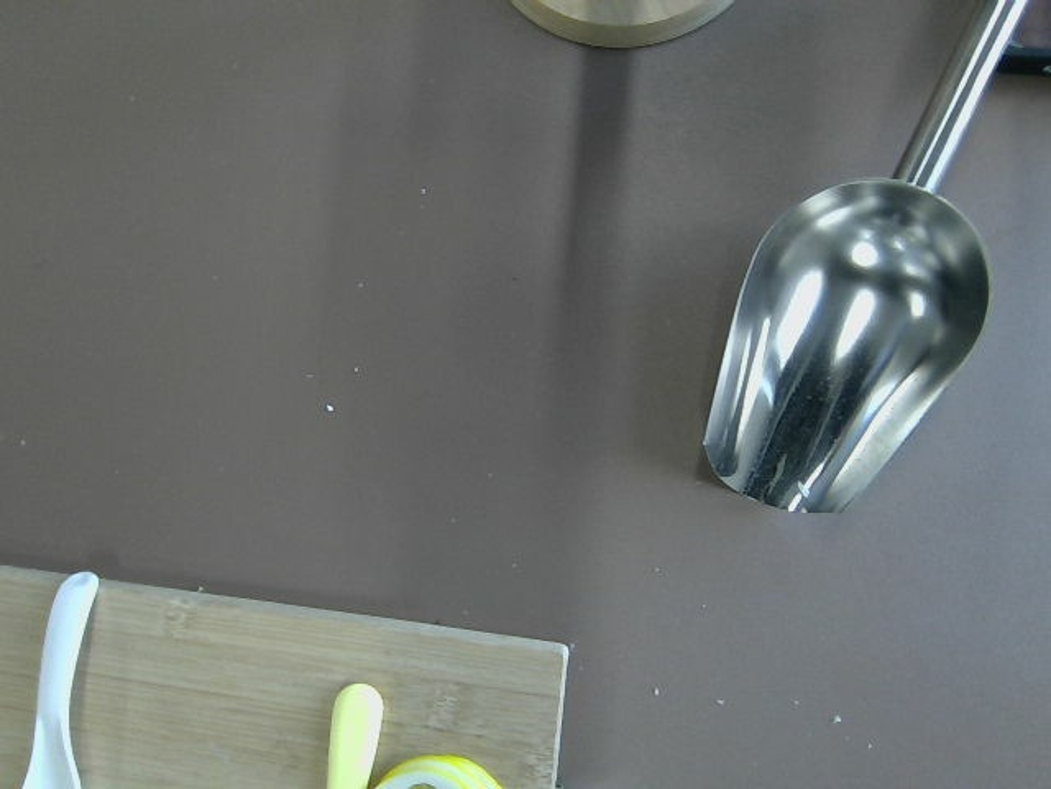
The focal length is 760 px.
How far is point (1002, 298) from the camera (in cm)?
35.0
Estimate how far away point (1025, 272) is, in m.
0.350
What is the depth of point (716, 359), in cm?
36.1
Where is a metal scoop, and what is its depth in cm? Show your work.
Location: (846, 370)
Endpoints: (811, 197), (984, 319)
Size in the image = sqrt((984 - 811)^2 + (319 - 197)^2) = 212 px
Physical size ≈ 8.7 cm
Depth = focal length * physical size / size in the image = 760 * 8.7 / 212 = 31.2 cm
